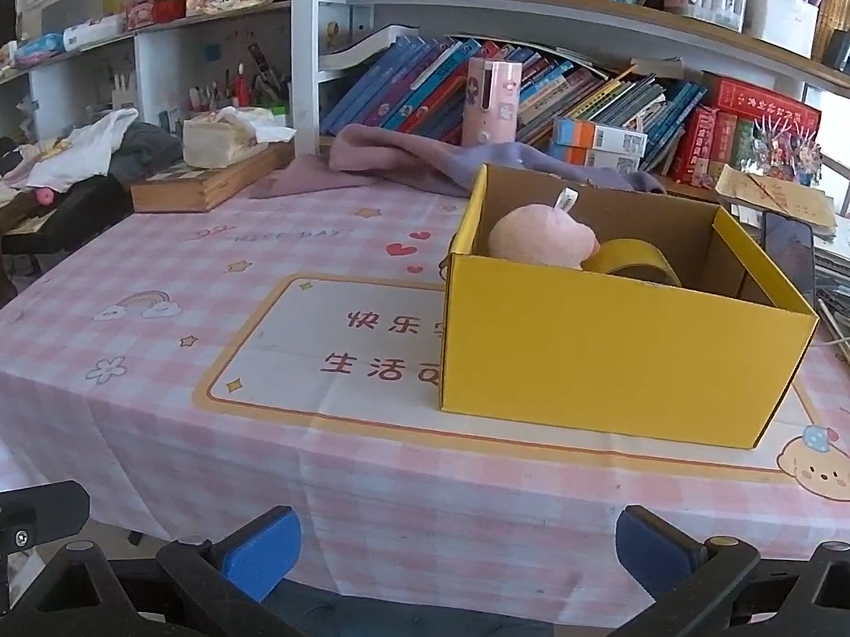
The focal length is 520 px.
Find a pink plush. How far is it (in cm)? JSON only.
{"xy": [535, 233], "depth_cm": 37.7}
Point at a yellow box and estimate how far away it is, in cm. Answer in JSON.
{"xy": [700, 361], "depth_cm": 30.0}
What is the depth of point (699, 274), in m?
0.470
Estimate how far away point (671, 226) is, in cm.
44.8
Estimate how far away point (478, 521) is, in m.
0.328
